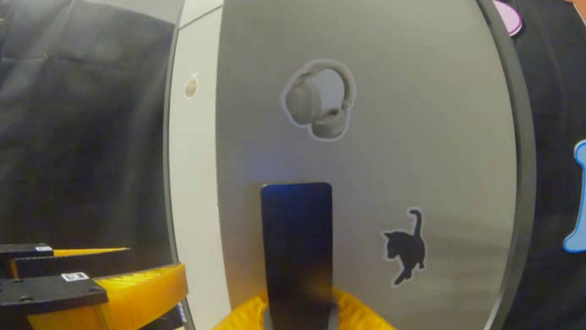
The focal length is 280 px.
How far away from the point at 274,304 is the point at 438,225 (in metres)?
0.110

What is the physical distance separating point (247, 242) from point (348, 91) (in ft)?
0.341

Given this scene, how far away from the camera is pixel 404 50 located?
0.143m

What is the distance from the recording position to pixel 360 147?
141mm

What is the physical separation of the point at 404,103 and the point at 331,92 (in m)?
0.043

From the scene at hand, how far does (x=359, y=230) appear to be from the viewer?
0.462ft

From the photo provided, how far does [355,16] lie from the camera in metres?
0.140

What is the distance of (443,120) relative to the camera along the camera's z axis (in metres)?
0.146

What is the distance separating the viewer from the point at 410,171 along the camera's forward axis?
0.144 metres

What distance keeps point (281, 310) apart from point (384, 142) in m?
0.109

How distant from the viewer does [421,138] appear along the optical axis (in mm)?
145

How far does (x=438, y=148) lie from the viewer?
5.73 inches

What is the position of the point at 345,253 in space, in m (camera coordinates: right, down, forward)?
(0.029, 0.055, 0.139)

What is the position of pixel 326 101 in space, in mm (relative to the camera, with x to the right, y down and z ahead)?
(17, -38, 138)

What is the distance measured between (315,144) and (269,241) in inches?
2.35

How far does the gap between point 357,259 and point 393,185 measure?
51 millimetres

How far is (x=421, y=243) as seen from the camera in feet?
0.476

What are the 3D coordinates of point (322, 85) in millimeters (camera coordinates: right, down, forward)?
(15, -48, 138)
